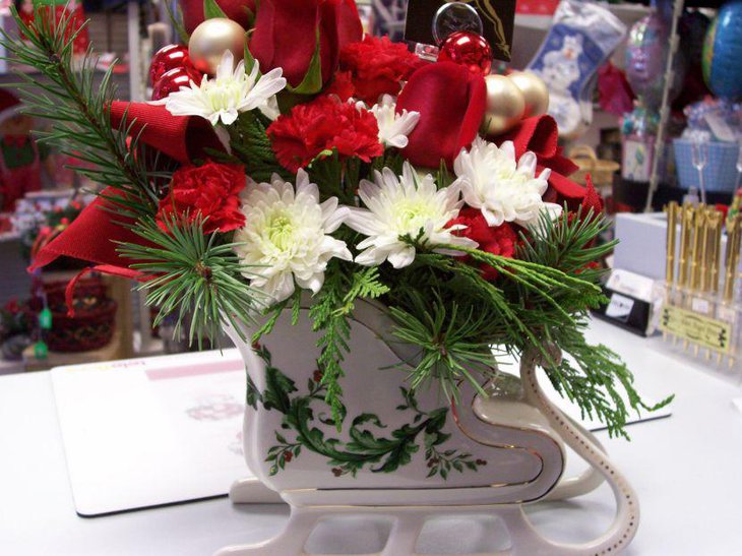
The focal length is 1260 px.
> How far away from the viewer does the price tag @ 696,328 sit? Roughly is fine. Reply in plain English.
The price tag @ 696,328 sits about 139 centimetres away.
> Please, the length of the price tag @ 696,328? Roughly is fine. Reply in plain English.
Around 8 centimetres, longest side.
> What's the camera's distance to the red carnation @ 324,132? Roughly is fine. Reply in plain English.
Its depth is about 82 centimetres.
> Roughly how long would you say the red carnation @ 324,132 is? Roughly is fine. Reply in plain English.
I'd put the red carnation @ 324,132 at 7 centimetres.
